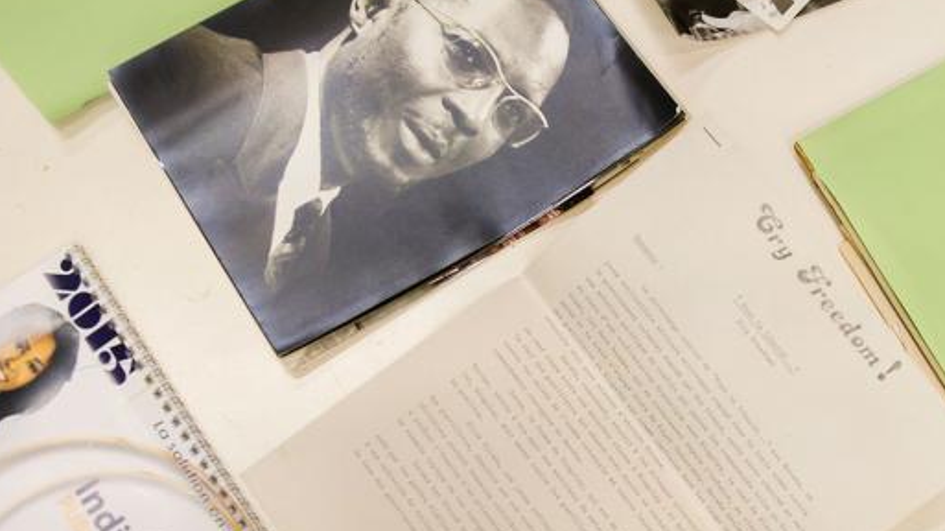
camera range to the black and white portrait photo - 64.5 cm
